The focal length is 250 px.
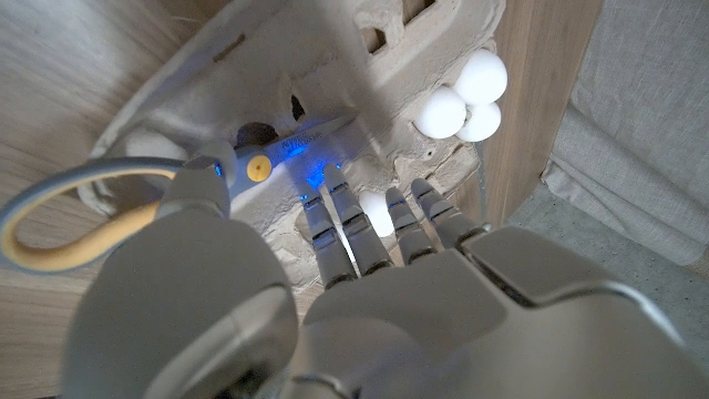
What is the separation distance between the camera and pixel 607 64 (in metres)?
0.420

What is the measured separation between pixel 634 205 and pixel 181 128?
887 millimetres

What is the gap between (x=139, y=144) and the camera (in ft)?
0.434

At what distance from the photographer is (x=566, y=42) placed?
371 millimetres

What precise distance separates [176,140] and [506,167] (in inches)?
23.05

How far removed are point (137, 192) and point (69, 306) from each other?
0.104 meters

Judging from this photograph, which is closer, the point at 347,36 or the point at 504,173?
the point at 347,36

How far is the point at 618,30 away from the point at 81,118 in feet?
2.078

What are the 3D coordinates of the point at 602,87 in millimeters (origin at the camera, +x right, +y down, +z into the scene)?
(462, -198, 453)

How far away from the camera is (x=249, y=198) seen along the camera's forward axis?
19.5 cm

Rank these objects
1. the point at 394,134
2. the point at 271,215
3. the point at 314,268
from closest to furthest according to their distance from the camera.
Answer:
the point at 271,215
the point at 394,134
the point at 314,268

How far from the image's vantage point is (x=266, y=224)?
0.626ft

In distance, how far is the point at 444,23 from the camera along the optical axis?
0.682ft

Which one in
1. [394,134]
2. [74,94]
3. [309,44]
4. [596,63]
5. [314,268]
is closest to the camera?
[74,94]

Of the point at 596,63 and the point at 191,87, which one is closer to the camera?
the point at 191,87

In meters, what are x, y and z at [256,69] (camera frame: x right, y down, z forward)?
(-0.054, -0.073, 0.144)

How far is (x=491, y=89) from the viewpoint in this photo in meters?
0.219

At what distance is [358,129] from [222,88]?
0.103 metres

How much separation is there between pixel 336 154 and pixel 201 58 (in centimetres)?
10.2

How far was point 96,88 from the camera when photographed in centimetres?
11.6

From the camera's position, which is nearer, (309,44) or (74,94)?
(74,94)

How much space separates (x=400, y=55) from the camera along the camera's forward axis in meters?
0.200

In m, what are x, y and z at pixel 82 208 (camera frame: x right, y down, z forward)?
(-0.151, 0.002, 0.140)
